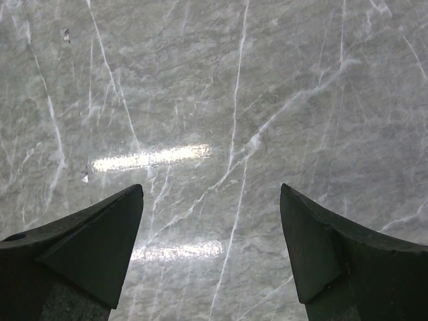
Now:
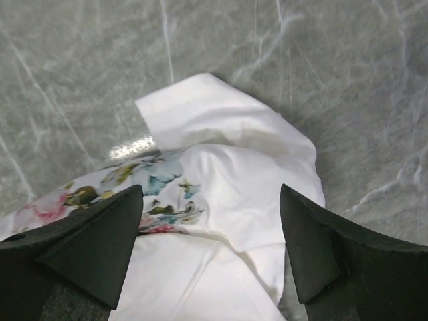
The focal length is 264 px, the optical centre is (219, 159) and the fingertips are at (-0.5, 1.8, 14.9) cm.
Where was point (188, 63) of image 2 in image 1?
[255, 77]
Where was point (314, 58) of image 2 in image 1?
[363, 97]
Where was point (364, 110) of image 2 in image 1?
[397, 147]
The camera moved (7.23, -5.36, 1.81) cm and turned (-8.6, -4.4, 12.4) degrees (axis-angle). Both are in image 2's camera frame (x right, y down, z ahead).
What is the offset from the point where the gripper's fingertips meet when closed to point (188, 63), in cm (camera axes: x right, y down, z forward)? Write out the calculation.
Match in image 1: (255, 77)
Lens distortion: small
Without the rotation = (255, 77) rotated by (8.6, 4.4, -12.4) degrees = (254, 21)
Shift in x = 254 - 188 = 66 px
Pixels from centre = 254 - 219 = 35 px
Depth = (focal length · move right - pixels from centre · move ahead) / shift = (264 · 7.23 - 35 · 1.81) / 66 = (1908.72 - 63.35) / 66 = 1845.37 / 66 = 28.0 cm
Right of the camera = (x - centre x) · depth / focal length = (188 - 219) · 28.0 / 264 = -3.3 cm
Down from the camera = (y - centre y) · depth / focal length = (63 - 159) · 28.0 / 264 = -10.2 cm
From the fingertips = (right, down, depth) - fingertips = (-3.3, -10.2, 28.0) - (-0.5, 1.8, 14.9) = (-2.8, -12.0, 13.1) cm
Between the fingers? no
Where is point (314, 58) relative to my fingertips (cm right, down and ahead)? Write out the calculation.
Match in image 1: (363, 97)
Lens distortion: small
Without the rotation = (363, 97) rotated by (8.6, 4.4, -12.4) degrees = (377, 14)
Shift in x = 377 - 314 = 63 px
Pixels from centre = 377 - 219 = 158 px
Depth = (focal length · move right - pixels from centre · move ahead) / shift = (264 · 7.23 - 158 · 1.81) / 63 = (1908.72 - 285.98) / 63 = 1622.74 / 63 = 25.8 cm
Right of the camera ≈ 9.4 cm
Down from the camera ≈ -9.9 cm
From the fingertips = (right, down, depth) - fingertips = (9.4, -9.9, 25.8) - (-0.5, 1.8, 14.9) = (9.9, -11.7, 10.9) cm
Between the fingers? no
